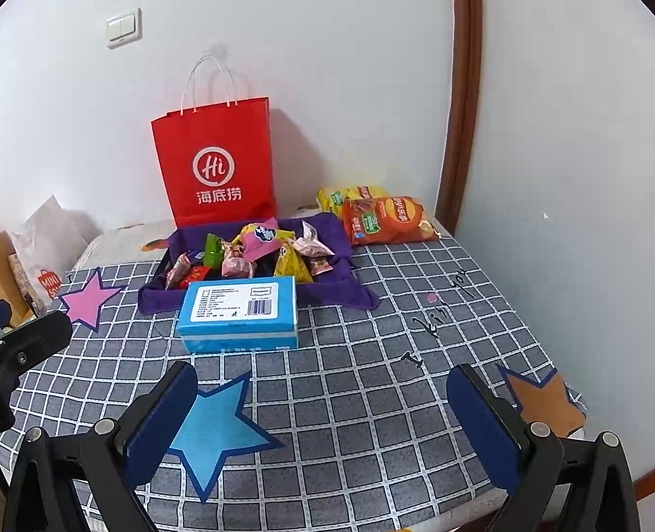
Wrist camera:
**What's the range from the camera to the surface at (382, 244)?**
57.6 cm

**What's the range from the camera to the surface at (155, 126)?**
44.5 cm

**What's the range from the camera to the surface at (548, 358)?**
34.2 cm

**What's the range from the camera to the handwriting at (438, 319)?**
41.9 cm

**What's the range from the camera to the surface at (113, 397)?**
28.8 cm

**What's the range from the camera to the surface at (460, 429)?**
27.5 cm

